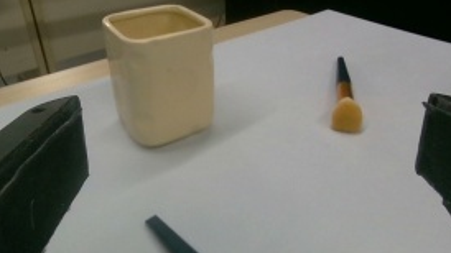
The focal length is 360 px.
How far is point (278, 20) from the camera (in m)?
0.71
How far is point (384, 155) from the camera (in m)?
0.32
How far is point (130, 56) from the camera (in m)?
0.28
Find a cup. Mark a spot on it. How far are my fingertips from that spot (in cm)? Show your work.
Where the fingertips would meet: at (246, 109), depth ~ 11.4 cm
Cup: at (158, 73), depth ~ 29.1 cm
Ahead = object depth - fingertip depth = 29.1 - 11.4 = 17.7 cm
Right of the fingertips ~ -5.6 cm
Down from the fingertips ~ -1.8 cm
Distance = sqrt(ahead**2 + right**2 + down**2) = sqrt(17.7**2 + (-5.6)**2 + (-1.8)**2) = 18.7 cm
